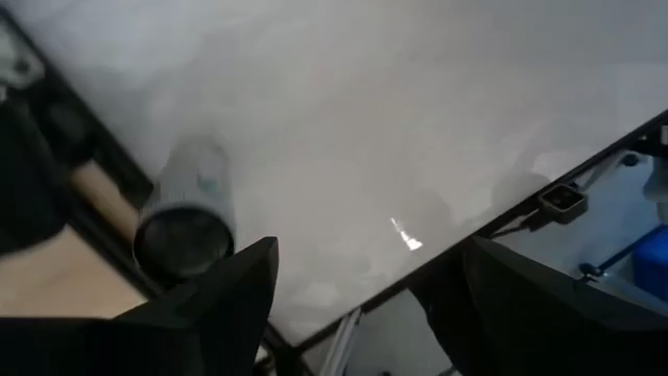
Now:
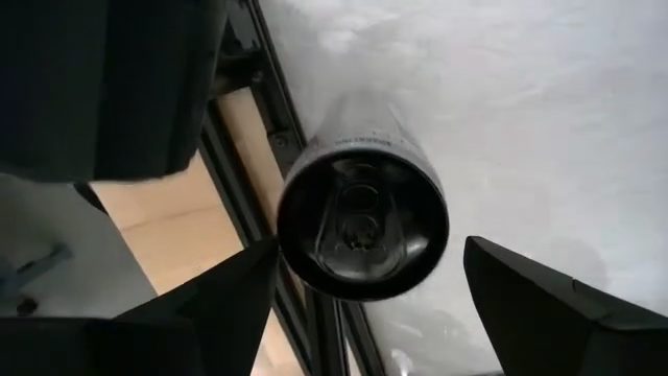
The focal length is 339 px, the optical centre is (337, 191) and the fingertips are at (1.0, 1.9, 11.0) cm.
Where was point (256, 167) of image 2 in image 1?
[118, 219]
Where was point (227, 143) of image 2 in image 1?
[86, 208]
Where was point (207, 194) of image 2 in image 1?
[82, 253]
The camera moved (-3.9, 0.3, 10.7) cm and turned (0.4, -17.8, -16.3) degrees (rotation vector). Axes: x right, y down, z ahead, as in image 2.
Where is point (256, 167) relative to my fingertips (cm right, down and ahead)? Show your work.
In image 1: (118, 219)
Lens distortion: small, but the shift is too small to rely on once the turn is undone
Estimated depth ≈ 26.8 cm
Right of the camera = (x − centre x) × depth ÷ focal length = (256 − 337) × 26.8 ÷ 339 = -6.4 cm
Down from the camera = (y − centre y) × depth ÷ focal length = (167 − 191) × 26.8 ÷ 339 = -1.9 cm
From the fingertips = (right, down, depth) − fingertips = (-6.4, -1.9, 26.8) − (1.0, 1.9, 11.0) = (-7.4, -3.8, 15.8) cm
Would the fingertips close on that exact spot? no
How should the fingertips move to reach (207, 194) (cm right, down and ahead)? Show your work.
In image 1: (82, 253)
Lens distortion: small
Corrected for the turn = (82, 253) rotated by (-0.4, 17.8, 16.3) degrees = (212, 196)
Parallax in x = 212 − 207 = 5 px, too small to triangulate
Estimated depth ≈ 27.8 cm
Right of the camera = (x − centre x) × depth ÷ focal length = (207 − 337) × 27.8 ÷ 339 = -10.7 cm
Down from the camera = (y − centre y) × depth ÷ focal length = (194 − 191) × 27.8 ÷ 339 = 0.2 cm
From the fingertips = (right, down, depth) − fingertips = (-10.7, 0.2, 27.8) − (1.0, 1.9, 11.0) = (-11.7, -1.7, 16.8) cm
Would the fingertips close on that exact spot? no
